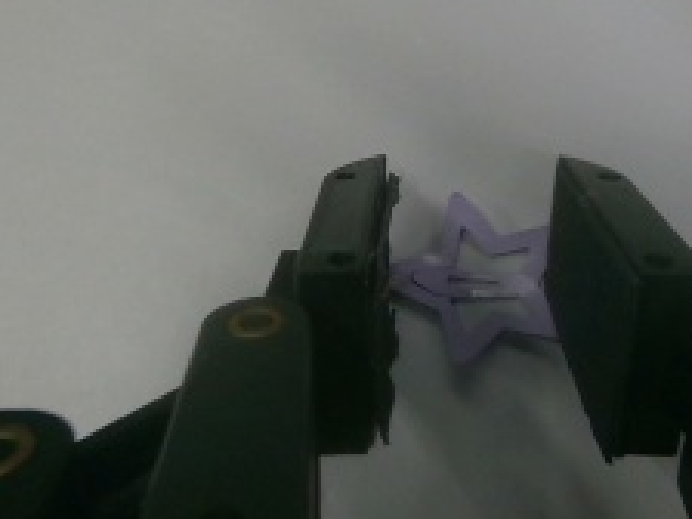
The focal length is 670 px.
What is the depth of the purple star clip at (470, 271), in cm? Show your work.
Real size ≈ 2.8 cm
Edge pixels: (465, 195), (476, 358)
Apparent size = √((476 − 465)² + (358 − 195)²) = 163 px
Distance = focal length × real size ÷ apparent size = 670 × 2.8 ÷ 163 = 11.5 cm
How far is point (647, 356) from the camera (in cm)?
7.0
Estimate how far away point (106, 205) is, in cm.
11.7
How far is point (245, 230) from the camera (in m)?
0.115
